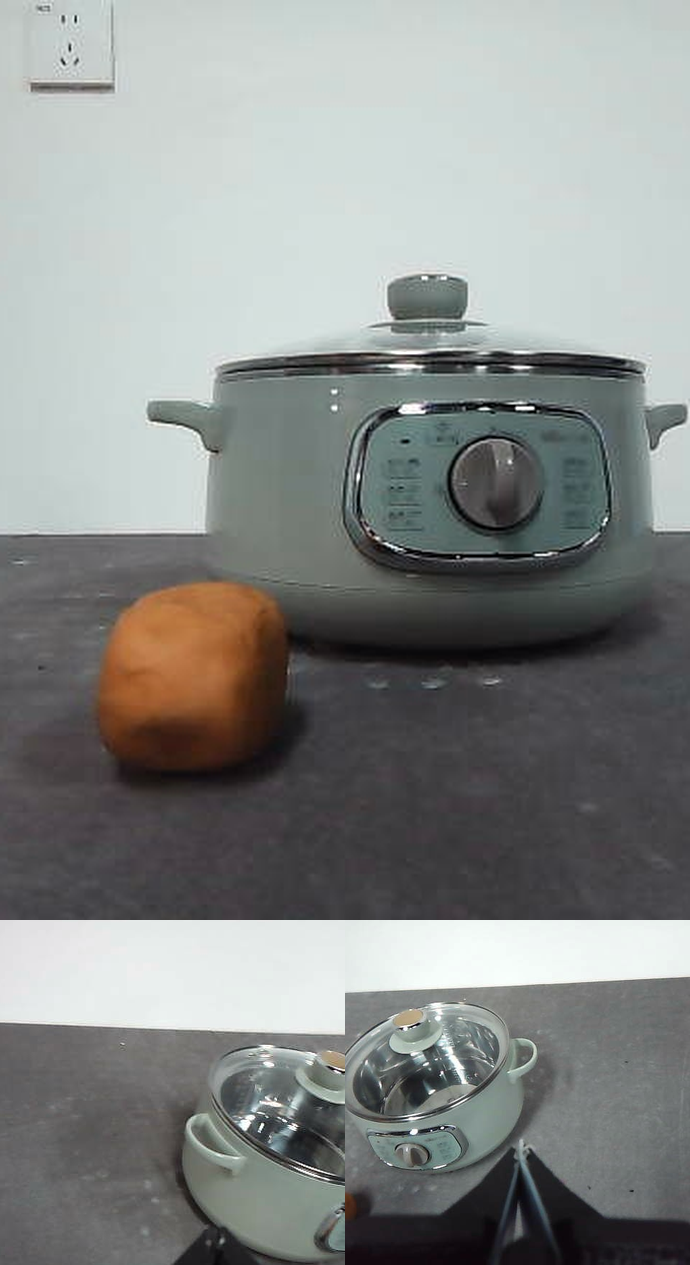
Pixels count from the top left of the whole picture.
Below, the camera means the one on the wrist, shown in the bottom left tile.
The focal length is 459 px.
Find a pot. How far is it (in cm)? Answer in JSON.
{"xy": [274, 1195], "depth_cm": 42.3}
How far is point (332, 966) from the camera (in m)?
0.924
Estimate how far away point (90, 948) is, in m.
0.704
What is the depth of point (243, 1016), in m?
0.920
